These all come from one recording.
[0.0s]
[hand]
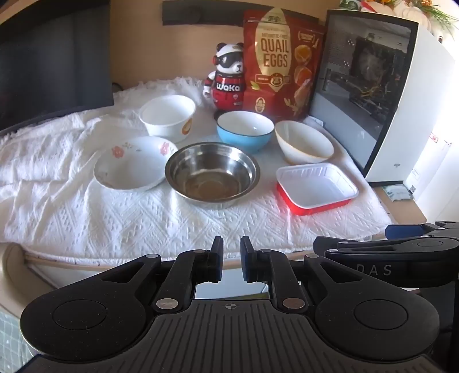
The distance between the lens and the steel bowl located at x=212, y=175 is 44.9 cm.
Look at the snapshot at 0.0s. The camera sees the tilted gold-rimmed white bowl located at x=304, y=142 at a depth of 51.9 cm.
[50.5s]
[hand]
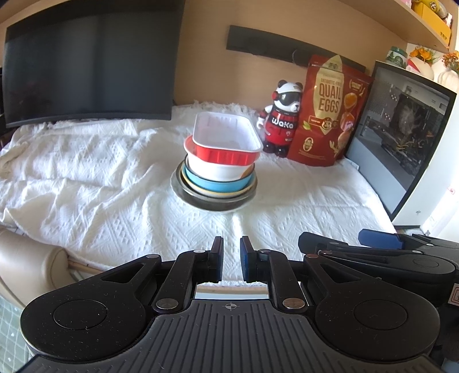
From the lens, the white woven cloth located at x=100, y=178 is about 44.6 cm away.
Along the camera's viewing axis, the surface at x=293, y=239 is 42.7 cm out.
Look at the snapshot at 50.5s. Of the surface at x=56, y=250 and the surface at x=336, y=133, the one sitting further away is the surface at x=336, y=133.
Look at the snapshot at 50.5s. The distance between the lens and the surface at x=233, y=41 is 54.9 cm.
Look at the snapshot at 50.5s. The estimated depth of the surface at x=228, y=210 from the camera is 41.5 cm.
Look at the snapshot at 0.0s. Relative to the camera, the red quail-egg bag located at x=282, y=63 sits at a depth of 50.3 cm.
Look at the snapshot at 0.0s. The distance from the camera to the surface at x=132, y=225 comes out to 34.2 cm.
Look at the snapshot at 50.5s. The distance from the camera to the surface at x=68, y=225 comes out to 34.6 cm.
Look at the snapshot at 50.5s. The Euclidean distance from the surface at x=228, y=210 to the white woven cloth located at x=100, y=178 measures 31.5 cm.
